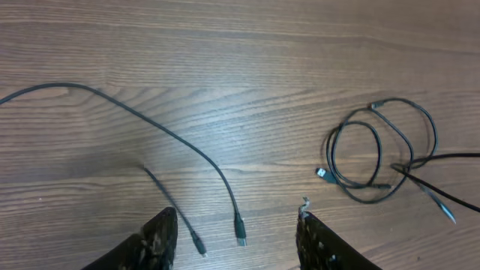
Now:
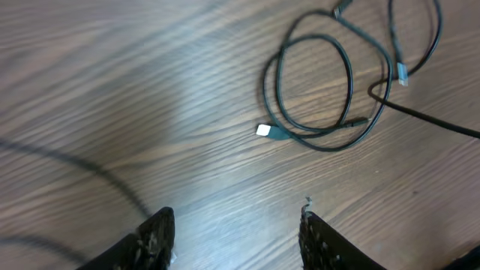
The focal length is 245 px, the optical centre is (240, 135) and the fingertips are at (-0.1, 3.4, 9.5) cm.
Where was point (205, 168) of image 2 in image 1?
[279, 187]
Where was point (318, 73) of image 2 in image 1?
[360, 146]
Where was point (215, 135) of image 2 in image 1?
[291, 167]
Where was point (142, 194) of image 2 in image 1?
[236, 192]
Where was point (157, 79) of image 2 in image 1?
[266, 123]
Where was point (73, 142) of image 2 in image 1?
[210, 145]
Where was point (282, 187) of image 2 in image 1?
[323, 218]
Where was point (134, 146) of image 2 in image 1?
[242, 159]
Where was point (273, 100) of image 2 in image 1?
[330, 155]
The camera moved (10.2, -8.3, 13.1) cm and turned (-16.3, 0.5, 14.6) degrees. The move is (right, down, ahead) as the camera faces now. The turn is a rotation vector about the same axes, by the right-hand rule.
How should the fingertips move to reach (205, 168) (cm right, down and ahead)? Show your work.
Match in image 1: (279, 187)
Lens distortion: small
With the camera's turn undone = (279, 187) rotated by (16.3, -0.5, -14.6) degrees = (279, 106)
Disparity in x = 279 - 205 = 74 px
Pixels from centre = 279 - 240 = 39 px
Depth = (focal length × move right - pixels from centre × move ahead) / disparity = (245 × 10.2 - 39 × 13.1) / 74 = (2499 - 510.9) / 74 = 1988.1 / 74 = 26.9 cm
Right of the camera = (x - centre x) × depth / focal length = (205 - 240) × 26.9 / 245 = -3.8 cm
Down from the camera = (y - centre y) × depth / focal length = (168 - 135) × 26.9 / 245 = 3.6 cm
Offset = (right, down, depth) - fingertips = (-3.8, 3.6, 26.9) - (-0.1, 3.4, 9.5) = (-3.7, 0.2, 17.4) cm
Between the fingers? no
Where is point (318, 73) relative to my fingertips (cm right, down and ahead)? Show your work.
Match in image 1: (360, 146)
Lens distortion: small
With the camera's turn undone = (360, 146) rotated by (16.3, -0.5, -14.6) degrees = (353, 44)
Disparity in x = 353 - 318 = 35 px
Pixels from centre = 353 - 240 = 113 px
Depth = (focal length × move right - pixels from centre × move ahead) / disparity = (245 × 10.2 - 113 × 13.1) / 35 = (2499 - 1480.3) / 35 = 1018.7 / 35 = 29.1 cm
Right of the camera = (x - centre x) × depth / focal length = (318 - 240) × 29.1 / 245 = 9.3 cm
Down from the camera = (y - centre y) × depth / focal length = (73 - 135) × 29.1 / 245 = -7.4 cm
Offset = (right, down, depth) - fingertips = (9.3, -7.4, 29.1) - (-0.1, 3.4, 9.5) = (9.4, -10.8, 19.6) cm
Between the fingers? no
